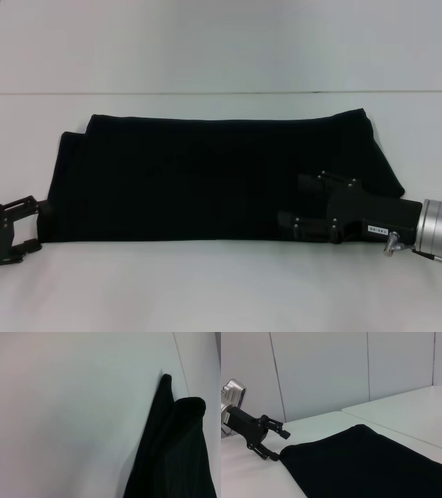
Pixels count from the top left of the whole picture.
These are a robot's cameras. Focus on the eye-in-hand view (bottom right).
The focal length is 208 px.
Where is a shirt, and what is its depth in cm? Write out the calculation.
Position in the image: (366, 463)
Edges: (280, 461), (433, 461)
Apparent size = 433 - 280 = 153 px
Physical size ≈ 32.2 cm
Distance = focal length * physical size / apparent size = 208 * 32.2 / 153 = 43.8 cm
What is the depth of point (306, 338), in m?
0.79
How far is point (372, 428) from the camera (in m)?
0.62
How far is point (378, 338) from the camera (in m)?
0.91
